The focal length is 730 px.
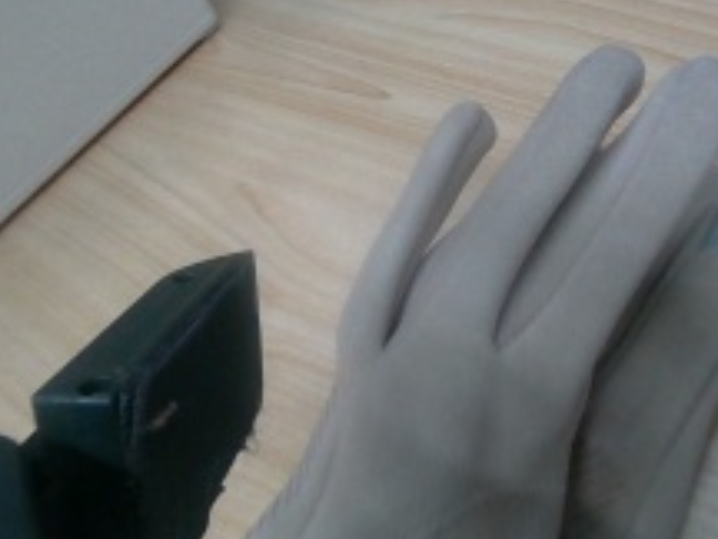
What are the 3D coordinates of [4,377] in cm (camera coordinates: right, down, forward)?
(-11.0, 3.4, 24.2)

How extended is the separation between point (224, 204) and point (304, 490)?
4.60 inches

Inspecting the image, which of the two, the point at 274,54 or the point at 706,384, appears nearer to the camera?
the point at 706,384

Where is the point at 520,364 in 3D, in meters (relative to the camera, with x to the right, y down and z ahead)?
(0.031, 0.018, 0.137)

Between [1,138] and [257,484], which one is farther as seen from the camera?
[1,138]

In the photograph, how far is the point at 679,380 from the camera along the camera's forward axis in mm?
154

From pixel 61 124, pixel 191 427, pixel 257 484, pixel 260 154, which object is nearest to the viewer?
pixel 191 427

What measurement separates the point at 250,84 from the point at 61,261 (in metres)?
0.097

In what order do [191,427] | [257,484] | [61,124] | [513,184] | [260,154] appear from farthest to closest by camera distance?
1. [61,124]
2. [260,154]
3. [257,484]
4. [513,184]
5. [191,427]

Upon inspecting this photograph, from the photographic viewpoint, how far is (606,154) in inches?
5.87

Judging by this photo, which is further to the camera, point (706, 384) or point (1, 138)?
point (1, 138)

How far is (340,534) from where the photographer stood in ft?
0.414

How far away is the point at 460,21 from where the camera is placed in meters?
0.280

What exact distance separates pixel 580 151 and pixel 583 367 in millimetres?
45

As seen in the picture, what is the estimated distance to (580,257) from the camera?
0.459 feet

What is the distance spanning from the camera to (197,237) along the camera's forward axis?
252 mm

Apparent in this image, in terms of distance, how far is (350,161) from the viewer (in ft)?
0.825

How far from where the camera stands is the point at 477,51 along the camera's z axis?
267 millimetres

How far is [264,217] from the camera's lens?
248 millimetres

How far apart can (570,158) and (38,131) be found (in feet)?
0.698

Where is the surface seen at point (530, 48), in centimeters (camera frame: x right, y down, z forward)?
(6.3, -8.1, 25.9)

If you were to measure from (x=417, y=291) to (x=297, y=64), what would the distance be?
17.2 cm

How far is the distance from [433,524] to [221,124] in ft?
0.647
